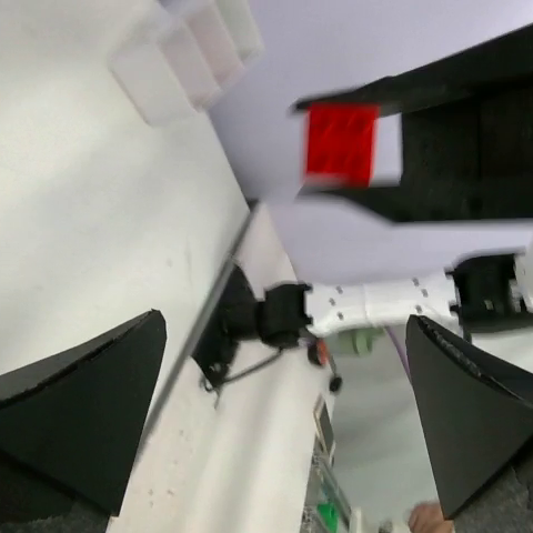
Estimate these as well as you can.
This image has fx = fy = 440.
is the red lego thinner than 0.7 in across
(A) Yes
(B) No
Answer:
(B) No
